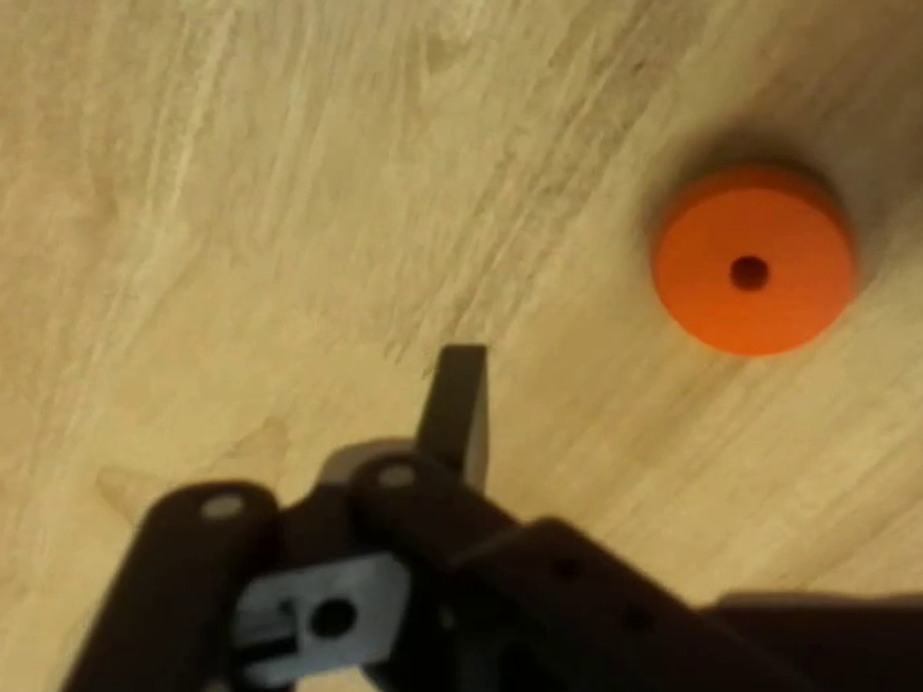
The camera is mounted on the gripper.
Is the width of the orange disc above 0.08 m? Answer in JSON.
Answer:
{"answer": false}
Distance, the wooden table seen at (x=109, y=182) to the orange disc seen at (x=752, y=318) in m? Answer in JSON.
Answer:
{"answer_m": 0.137}
